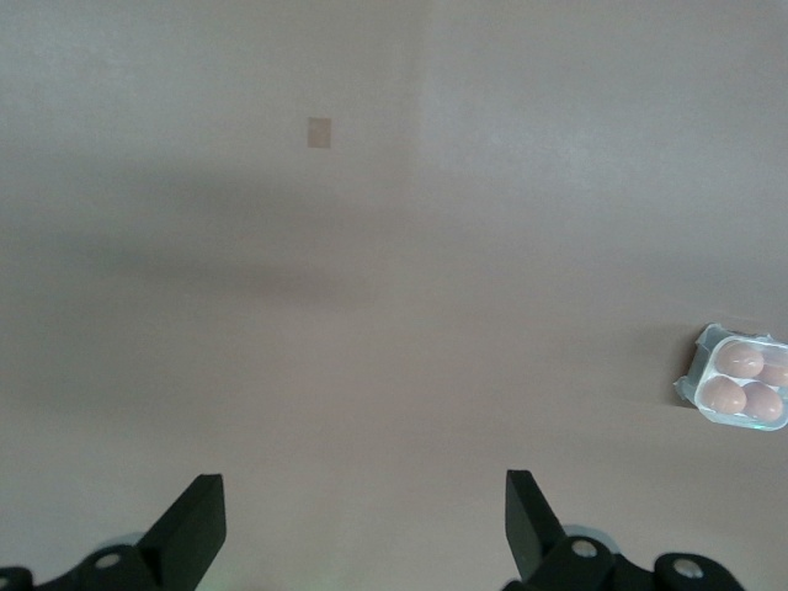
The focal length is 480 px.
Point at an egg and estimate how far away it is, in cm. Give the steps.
Position in the image: (736, 360)
Endpoints: (739, 342), (739, 377)
Span in the image = 377 - 342 = 35 px
Physical span ≈ 3.9 cm
Distance from the camera = focal length × physical span / span in the image = 480 × 3.9 / 35 = 53.5 cm
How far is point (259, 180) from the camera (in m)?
0.507
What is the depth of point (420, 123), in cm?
49.3
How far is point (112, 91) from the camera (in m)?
0.477
